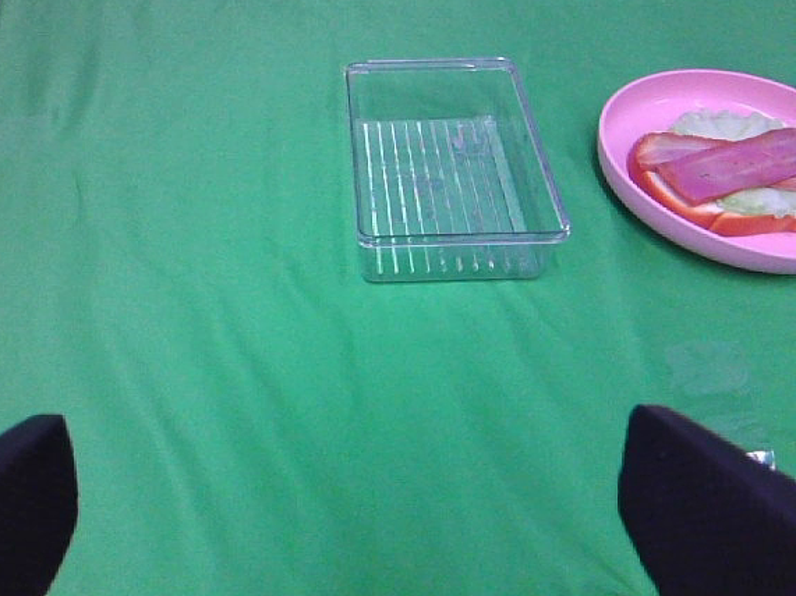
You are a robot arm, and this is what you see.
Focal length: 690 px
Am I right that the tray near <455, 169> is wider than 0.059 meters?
yes
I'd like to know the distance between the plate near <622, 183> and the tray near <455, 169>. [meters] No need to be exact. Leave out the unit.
0.12
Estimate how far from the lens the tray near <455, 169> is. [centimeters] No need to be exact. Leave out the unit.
53
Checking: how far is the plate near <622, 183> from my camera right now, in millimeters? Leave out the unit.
489
